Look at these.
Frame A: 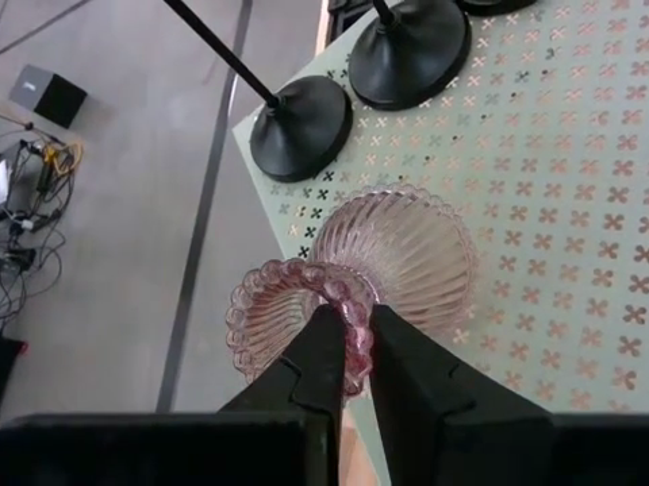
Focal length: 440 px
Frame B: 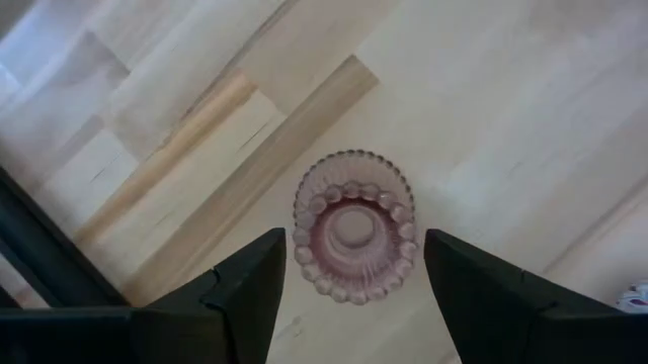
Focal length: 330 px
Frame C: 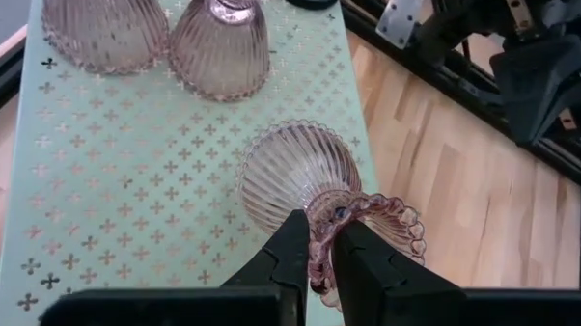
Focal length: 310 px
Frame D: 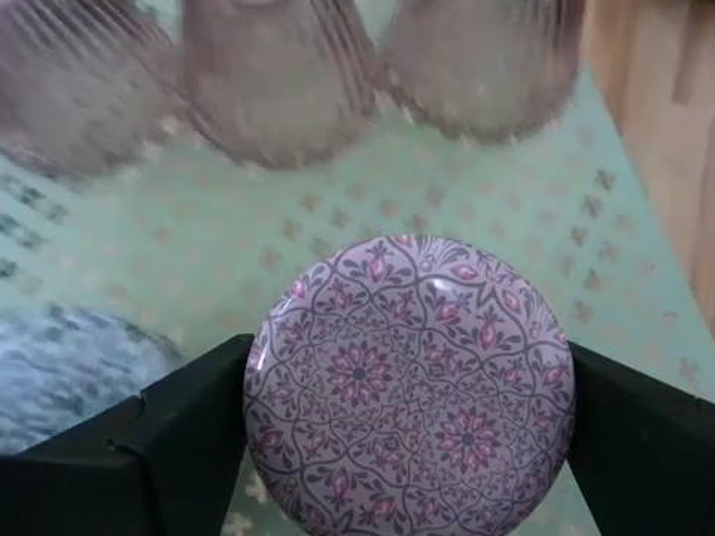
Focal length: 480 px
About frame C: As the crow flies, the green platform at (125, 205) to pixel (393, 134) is 14.0 inches.
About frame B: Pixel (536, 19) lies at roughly 6.9 inches from the camera.
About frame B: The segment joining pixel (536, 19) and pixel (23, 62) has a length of 11.7 inches.
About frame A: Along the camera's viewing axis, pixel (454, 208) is 7.9 inches out.
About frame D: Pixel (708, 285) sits 11.6 inches from the camera.
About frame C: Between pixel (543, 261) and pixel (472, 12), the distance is 15.5 inches.
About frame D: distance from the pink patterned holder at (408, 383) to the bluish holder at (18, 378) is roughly 3.2 inches
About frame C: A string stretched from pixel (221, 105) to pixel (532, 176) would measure 20.8 inches.
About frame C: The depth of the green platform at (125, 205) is 6.7 inches.
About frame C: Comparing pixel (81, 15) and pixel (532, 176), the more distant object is pixel (532, 176).
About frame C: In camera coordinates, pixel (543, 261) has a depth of 17.6 inches.
